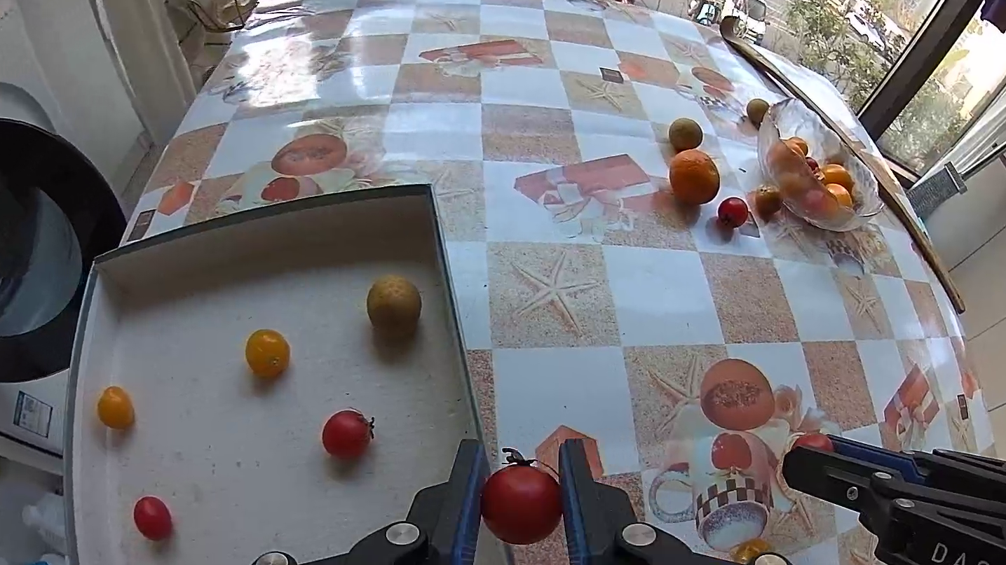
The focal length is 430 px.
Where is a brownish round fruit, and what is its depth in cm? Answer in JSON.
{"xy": [394, 302], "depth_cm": 18.0}
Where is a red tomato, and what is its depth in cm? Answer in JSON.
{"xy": [522, 505], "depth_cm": 10.6}
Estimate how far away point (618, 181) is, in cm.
26.6
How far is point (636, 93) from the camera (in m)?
0.317
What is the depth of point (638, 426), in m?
0.202
